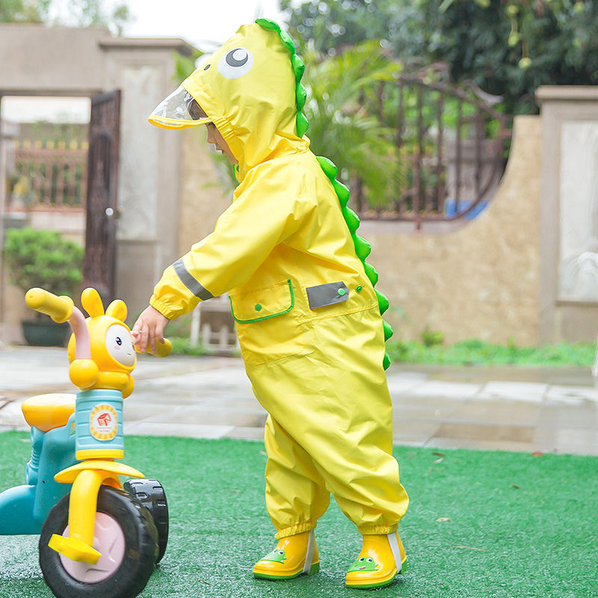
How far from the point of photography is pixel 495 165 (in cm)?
942

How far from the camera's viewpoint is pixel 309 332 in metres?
1.81

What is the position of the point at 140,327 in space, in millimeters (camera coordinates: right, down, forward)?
(-340, 60, 1659)

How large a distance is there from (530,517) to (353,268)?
1140mm

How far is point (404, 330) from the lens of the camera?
909 cm

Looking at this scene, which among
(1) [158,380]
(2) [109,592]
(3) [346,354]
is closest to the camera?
(2) [109,592]

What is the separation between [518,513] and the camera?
2502mm

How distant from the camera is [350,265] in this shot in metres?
1.85

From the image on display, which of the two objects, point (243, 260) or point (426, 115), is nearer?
point (243, 260)

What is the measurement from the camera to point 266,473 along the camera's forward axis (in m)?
1.97

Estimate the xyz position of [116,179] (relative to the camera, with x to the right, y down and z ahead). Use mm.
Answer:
(-2012, -1321, 8539)

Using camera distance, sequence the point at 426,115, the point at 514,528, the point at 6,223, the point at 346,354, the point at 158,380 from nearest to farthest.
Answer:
the point at 346,354 < the point at 514,528 < the point at 158,380 < the point at 6,223 < the point at 426,115

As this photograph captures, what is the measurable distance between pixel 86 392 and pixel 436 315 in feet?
25.4

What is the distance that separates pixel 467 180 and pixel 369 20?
908cm

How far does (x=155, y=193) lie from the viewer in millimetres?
8977

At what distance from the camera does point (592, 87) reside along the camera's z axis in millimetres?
8992

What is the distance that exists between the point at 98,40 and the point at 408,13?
6539 mm

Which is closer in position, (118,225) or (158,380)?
(158,380)

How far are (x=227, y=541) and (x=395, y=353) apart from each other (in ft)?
19.9

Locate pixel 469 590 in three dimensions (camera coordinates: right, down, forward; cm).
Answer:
(40, 68, 182)

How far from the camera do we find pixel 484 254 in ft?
29.5

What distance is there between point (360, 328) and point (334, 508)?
97 centimetres

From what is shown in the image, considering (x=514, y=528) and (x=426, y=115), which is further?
(x=426, y=115)
